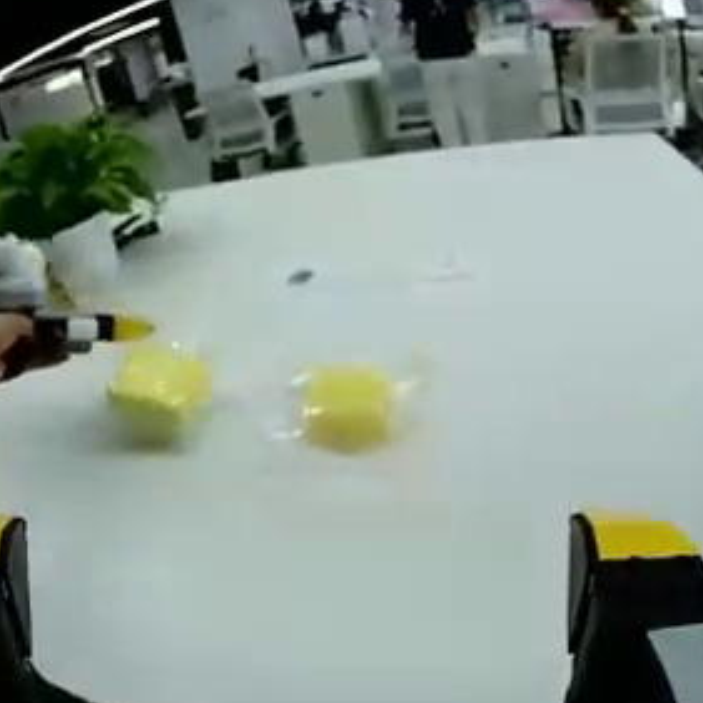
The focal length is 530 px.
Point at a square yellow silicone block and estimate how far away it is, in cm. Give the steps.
Pixel: (350, 400)
Opposite edges: (305, 408), (395, 408)
Apparent span = 395 - 305 = 90 px
True span: about 7.7 cm
Depth = focal length * true span / apparent span = 530 * 7.7 / 90 = 45.3 cm
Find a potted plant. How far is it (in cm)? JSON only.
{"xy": [73, 175], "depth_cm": 85.8}
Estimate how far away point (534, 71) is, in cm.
280.3
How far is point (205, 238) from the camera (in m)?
1.027
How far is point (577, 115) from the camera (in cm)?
246.7
